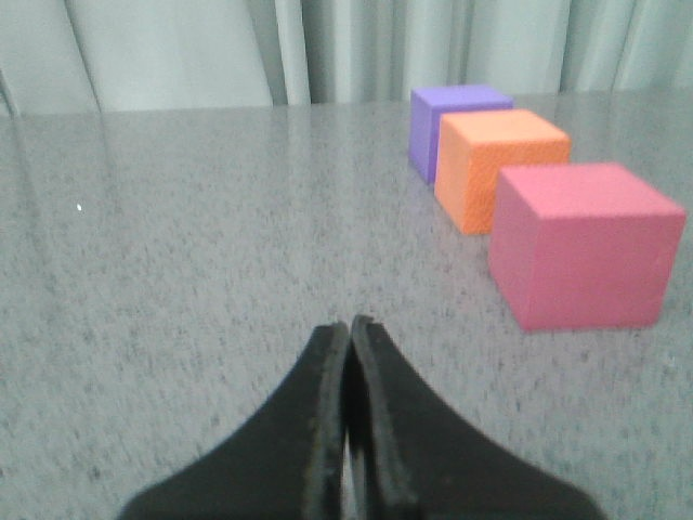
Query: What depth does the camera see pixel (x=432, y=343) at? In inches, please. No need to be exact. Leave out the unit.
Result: 9
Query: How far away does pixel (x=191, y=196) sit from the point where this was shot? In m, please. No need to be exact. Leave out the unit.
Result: 0.39
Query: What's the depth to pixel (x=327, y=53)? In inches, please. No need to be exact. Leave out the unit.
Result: 25
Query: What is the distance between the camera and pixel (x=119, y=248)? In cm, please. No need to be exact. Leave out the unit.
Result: 32
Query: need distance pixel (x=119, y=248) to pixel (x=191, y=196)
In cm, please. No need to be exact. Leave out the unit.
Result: 8
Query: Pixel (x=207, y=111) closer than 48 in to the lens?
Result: Yes.
